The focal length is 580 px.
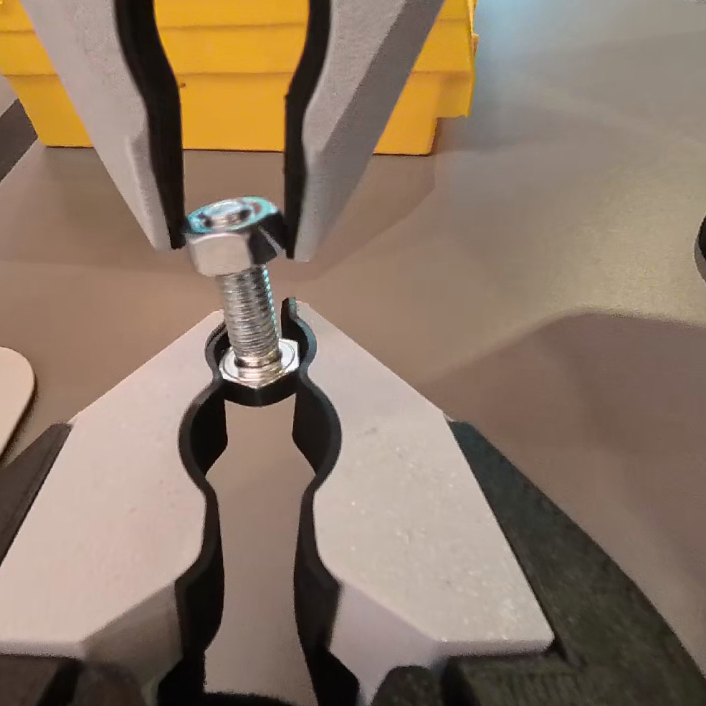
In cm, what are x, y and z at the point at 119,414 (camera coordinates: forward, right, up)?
(9.1, -4.0, -1.0)

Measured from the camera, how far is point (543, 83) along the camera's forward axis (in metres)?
0.433

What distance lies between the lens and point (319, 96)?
81mm

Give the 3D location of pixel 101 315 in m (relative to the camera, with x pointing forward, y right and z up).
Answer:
(0.268, -0.125, 0.018)

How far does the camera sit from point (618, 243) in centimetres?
31.0

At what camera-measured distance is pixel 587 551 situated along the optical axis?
0.256ft

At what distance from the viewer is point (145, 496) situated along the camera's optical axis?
7.7 centimetres

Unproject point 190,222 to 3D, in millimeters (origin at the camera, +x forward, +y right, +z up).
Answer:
(96, -29, 22)

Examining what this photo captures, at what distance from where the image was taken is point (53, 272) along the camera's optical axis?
0.290 metres

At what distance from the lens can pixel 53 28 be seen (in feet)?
0.243

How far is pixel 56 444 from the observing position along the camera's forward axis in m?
0.084

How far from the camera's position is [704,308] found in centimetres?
27.8
